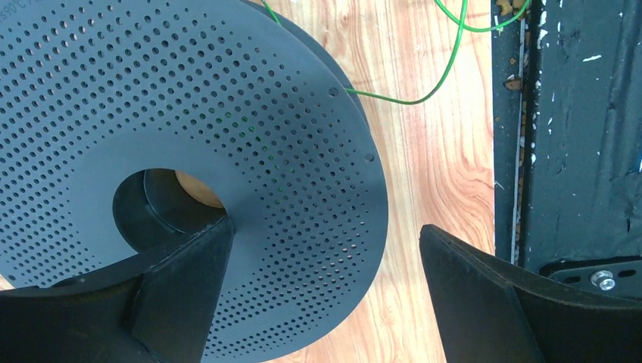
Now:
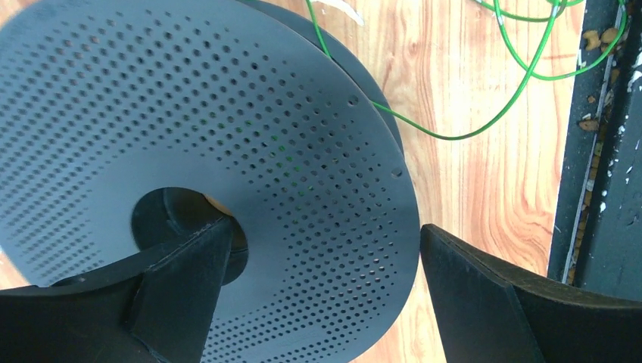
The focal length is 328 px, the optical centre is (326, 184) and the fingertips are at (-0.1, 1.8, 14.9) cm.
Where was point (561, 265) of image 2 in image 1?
[509, 222]
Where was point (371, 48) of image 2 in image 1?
[306, 23]
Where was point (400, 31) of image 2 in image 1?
[330, 5]
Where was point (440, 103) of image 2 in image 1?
[376, 71]
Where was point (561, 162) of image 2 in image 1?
[491, 119]
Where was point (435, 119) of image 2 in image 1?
[373, 86]
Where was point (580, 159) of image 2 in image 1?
[511, 118]
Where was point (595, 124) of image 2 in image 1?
[519, 83]
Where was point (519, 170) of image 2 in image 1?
[455, 130]
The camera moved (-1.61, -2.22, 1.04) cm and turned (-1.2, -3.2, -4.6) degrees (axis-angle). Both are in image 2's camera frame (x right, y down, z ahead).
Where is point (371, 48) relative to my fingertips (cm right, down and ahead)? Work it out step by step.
Same point in image 1: (306, 23)
Lens distortion: small
With the camera's turn undone = (306, 23) rotated by (1.2, 3.2, 4.6) degrees = (338, 14)
Parallax in y = 14 - 48 = -34 px
Pixels from centre = 14 - 184 = -170 px
Depth = (focal length * move down - pixels from centre * move ahead) / parallax = (328 * (-2.22) - (-170) * 1.04) / (-34) = (-728.16 - (-176.8)) / (-34) = -551.36 / (-34) = 16.2 cm
Right of the camera = (x - centre x) * depth / focal length = (371 - 326) * 16.2 / 328 = 2.2 cm
Down from the camera = (y - centre y) * depth / focal length = (48 - 184) * 16.2 / 328 = -6.7 cm
Offset = (right, down, depth) - fingertips = (2.2, -6.7, 16.2) - (-0.1, 1.8, 14.9) = (2.3, -8.5, 1.3) cm
Between the fingers? no
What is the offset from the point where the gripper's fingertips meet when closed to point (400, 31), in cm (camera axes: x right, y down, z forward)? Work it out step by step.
Same point in image 1: (330, 5)
Lens distortion: small
With the camera's turn undone = (330, 5) rotated by (1.2, 3.2, 4.6) degrees = (363, -3)
Parallax in x = 363 - 400 = -37 px
Pixels from centre = 363 - 326 = 37 px
Depth = (focal length * move right - pixels from centre * move ahead) / parallax = (328 * (-1.61) - 37 * 1.04) / (-37) = (-528.08 - 38.48) / (-37) = -566.56 / (-37) = 15.3 cm
Right of the camera = (x - centre x) * depth / focal length = (400 - 326) * 15.3 / 328 = 3.5 cm
Down from the camera = (y - centre y) * depth / focal length = (31 - 184) * 15.3 / 328 = -7.1 cm
Offset = (right, down, depth) - fingertips = (3.5, -7.1, 15.3) - (-0.1, 1.8, 14.9) = (3.6, -8.9, 0.4) cm
Between the fingers? no
